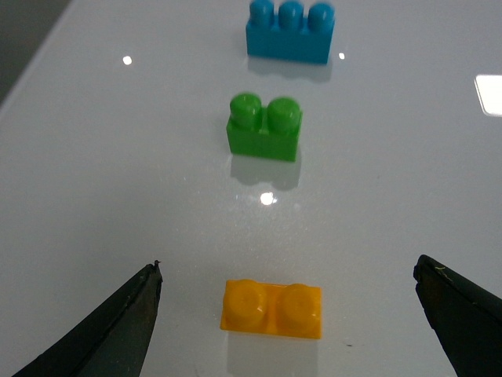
Q1. Measuring in pixels up from the bottom edge of the photo, is the green two-stud brick at (264, 128) at a lesser height than the blue three-stud brick at (290, 32)?
A1. yes

Q2. In image coordinates where y increases downward, which object has the smaller y value: the green two-stud brick at (264, 128) or the yellow block at (272, 310)?
A2. the green two-stud brick

